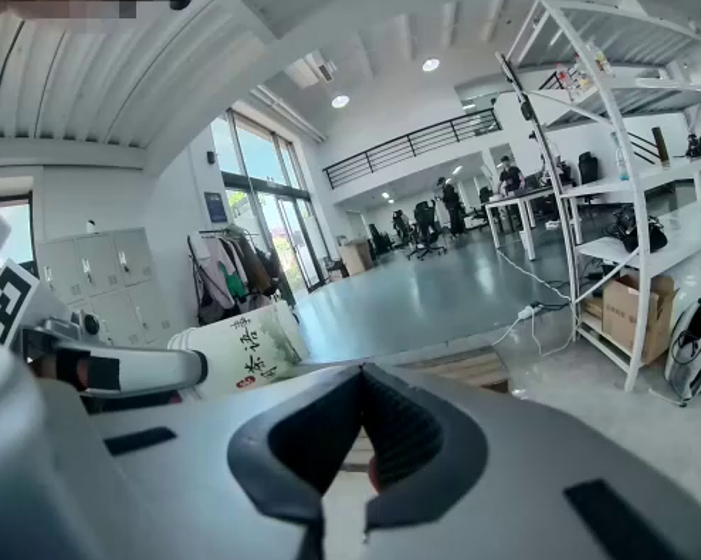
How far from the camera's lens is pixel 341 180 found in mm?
6156

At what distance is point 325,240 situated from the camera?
19.349 ft

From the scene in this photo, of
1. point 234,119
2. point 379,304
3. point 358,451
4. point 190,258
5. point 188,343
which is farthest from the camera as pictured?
point 234,119

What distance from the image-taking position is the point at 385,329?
6.290ft

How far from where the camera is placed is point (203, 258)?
201.6 centimetres

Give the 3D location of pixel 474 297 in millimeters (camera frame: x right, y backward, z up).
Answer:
(1170, -1836, -177)

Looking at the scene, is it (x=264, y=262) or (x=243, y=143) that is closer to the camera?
(x=264, y=262)

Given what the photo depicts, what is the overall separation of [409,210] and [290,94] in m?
4.809

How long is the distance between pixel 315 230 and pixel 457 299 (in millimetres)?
4560

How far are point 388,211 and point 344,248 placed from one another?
2210mm

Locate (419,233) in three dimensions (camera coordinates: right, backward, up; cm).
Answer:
(146.5, -432.1, 99.1)

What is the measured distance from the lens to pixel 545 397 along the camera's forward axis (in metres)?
0.854

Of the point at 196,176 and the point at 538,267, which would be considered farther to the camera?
the point at 196,176

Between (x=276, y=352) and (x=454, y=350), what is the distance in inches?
57.22

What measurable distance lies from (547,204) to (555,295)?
4.298 m

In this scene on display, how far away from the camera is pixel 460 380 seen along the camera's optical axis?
109.3cm

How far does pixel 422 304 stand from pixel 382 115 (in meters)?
6.117

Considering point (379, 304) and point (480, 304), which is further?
point (379, 304)

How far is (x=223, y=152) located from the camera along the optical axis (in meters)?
3.193

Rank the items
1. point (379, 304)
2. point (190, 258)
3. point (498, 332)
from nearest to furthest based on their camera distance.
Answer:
point (498, 332), point (190, 258), point (379, 304)

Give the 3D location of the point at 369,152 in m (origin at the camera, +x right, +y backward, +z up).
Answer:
(0.547, -5.777, 3.862)

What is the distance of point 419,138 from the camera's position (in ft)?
17.739

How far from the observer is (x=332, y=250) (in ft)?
19.388
